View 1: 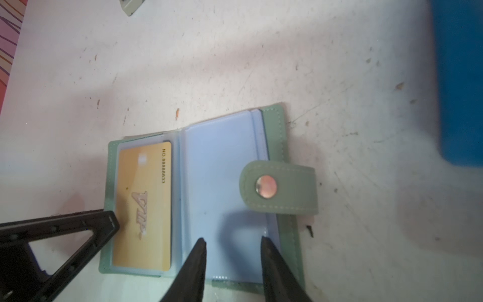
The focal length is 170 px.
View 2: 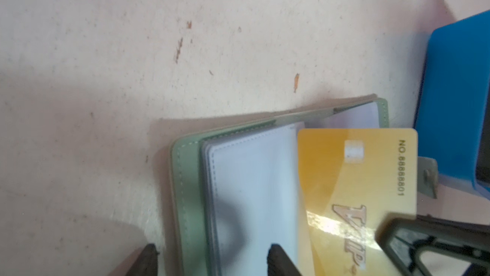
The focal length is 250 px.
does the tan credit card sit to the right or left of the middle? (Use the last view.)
Right.
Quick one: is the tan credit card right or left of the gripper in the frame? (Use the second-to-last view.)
Left.
